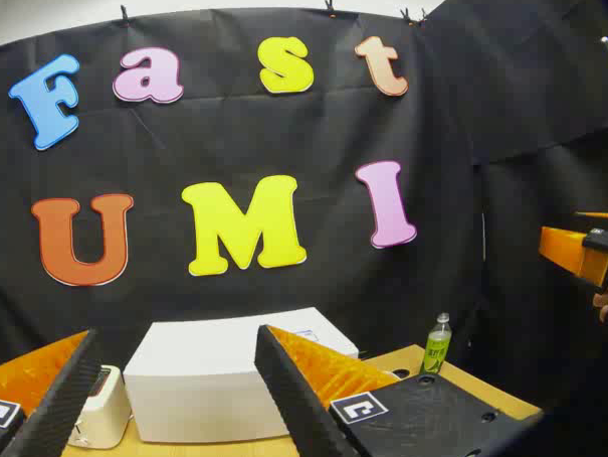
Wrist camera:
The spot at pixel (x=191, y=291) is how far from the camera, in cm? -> 81.2 cm
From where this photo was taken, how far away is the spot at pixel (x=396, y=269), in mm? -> 984 mm
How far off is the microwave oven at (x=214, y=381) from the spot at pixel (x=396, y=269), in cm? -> 69.3 cm
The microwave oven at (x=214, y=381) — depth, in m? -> 0.444 m
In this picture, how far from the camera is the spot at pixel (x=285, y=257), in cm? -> 89.6 cm
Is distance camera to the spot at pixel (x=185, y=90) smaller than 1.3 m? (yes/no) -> yes
